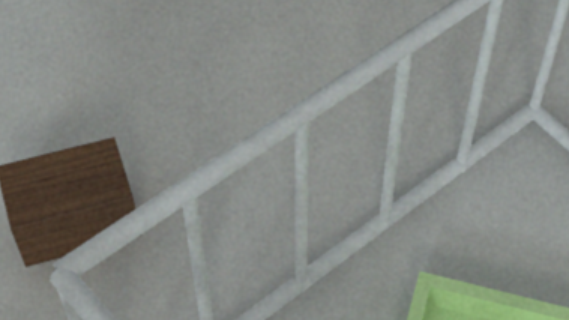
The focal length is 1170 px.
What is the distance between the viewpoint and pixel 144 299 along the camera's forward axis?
0.515 m

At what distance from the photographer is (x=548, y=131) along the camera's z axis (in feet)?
1.831

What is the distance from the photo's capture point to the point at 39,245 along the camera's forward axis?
1.686ft

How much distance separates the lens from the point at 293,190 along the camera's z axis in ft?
1.793

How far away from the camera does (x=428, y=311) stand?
507 millimetres

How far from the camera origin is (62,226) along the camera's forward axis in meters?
0.507

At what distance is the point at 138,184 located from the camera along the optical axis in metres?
0.549
